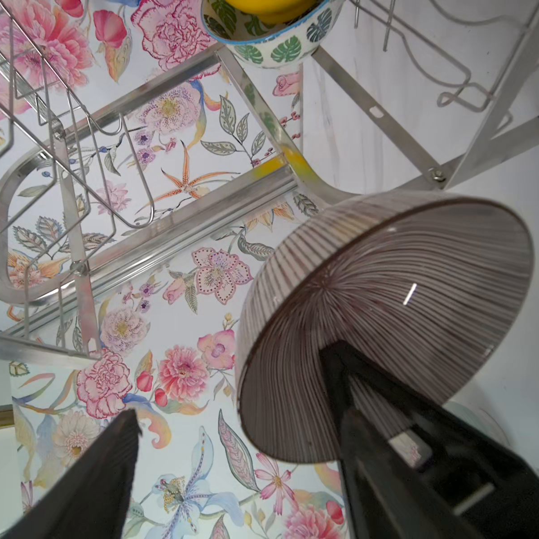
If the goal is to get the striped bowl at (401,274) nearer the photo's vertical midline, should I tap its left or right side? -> Right
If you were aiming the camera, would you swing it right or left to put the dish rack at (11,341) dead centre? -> Left
